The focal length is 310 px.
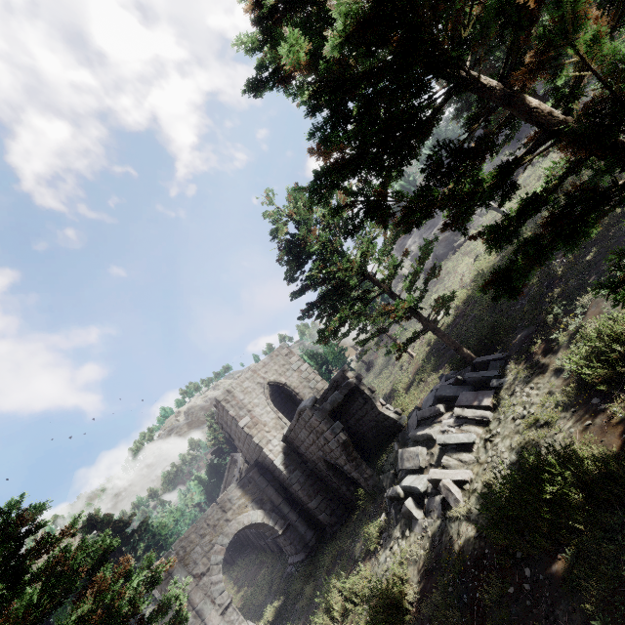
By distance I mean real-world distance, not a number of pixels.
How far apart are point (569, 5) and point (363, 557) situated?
1459cm

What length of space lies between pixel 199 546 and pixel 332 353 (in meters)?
43.7

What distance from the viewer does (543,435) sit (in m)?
6.60

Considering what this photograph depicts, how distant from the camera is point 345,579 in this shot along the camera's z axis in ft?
36.1

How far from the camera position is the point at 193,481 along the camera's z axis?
183 feet

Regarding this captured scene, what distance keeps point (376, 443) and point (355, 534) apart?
5.12 meters

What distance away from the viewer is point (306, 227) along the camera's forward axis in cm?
1279

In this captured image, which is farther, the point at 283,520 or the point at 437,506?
the point at 283,520

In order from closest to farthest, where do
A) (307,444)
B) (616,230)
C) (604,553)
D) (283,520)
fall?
(604,553) → (616,230) → (307,444) → (283,520)

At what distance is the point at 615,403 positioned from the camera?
5.43 m

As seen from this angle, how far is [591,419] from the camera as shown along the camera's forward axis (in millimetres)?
5824

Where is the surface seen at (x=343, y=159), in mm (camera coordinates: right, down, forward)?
(393, -1951, 3990)

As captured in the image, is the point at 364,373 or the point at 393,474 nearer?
the point at 393,474

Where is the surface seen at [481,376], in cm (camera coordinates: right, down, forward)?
(550, 208, 1014)

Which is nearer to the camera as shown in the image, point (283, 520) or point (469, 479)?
point (469, 479)

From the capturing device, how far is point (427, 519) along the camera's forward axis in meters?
8.77

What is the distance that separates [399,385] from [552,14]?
1951cm

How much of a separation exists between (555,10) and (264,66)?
3997mm

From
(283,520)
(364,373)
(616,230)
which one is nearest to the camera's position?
(616,230)

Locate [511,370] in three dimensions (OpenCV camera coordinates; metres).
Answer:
(6.04, 1.77, 9.50)

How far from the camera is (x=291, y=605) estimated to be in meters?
15.1

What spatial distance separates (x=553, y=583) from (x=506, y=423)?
3.91 metres

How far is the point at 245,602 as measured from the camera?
870 inches
